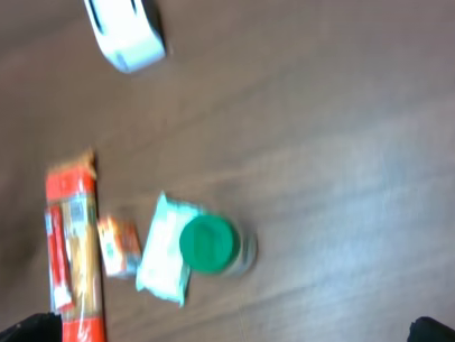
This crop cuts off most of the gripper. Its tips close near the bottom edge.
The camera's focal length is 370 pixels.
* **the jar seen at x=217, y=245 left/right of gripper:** left
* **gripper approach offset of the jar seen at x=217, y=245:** 26.3 cm
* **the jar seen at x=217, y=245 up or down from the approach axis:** down
